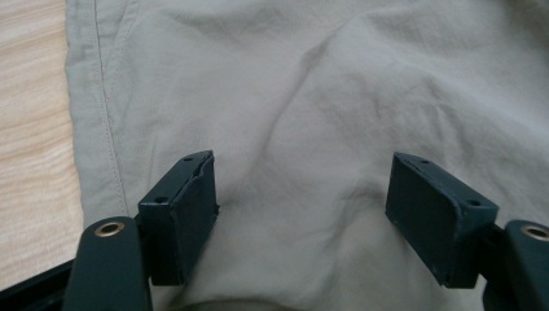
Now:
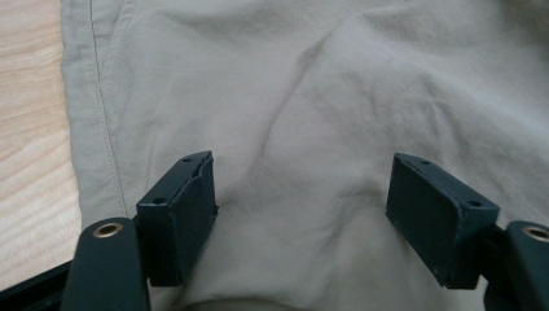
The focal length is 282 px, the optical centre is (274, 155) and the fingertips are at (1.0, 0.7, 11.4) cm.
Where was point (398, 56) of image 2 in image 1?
[515, 182]
